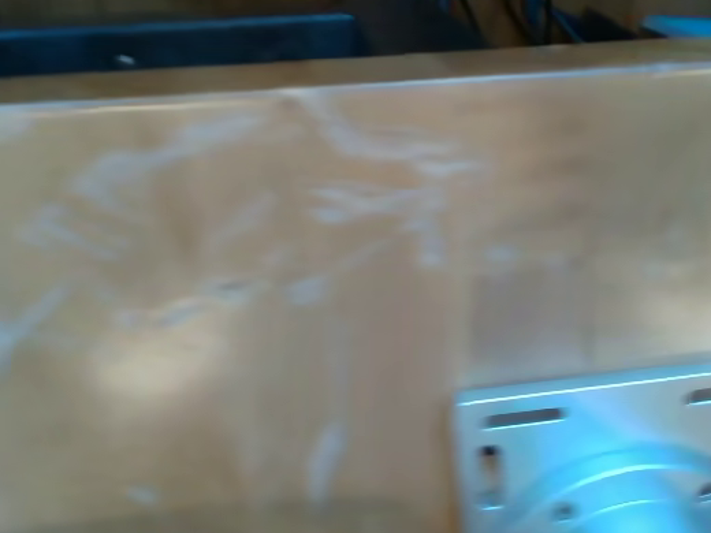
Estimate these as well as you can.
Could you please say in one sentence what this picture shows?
It shows a blurry view of a worn, light brown wooden surface with part of a slotted metal plate in the lower right corner.
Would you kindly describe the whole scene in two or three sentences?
A light brown, wood-like surface with whitish scuffs and shiny reflections fills most of the view. A silvery plate with slots and a rounded raised part sits at the lower right, tinted by bluish light. Beyond the far edge of the surface, there is a dark area with blue objects and what look like dark cables.
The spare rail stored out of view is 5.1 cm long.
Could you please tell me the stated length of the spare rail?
5.1 cm
How far into the scene is the metal plate at (x=609, y=473), counting from the camera? Tell me briefly.
I'd estimate 13.1 inches.
Could you tell me how far apart the metal plate at (x=609, y=473) and the surface at (x=144, y=345) really are? Tell me briefly.
7.4 inches
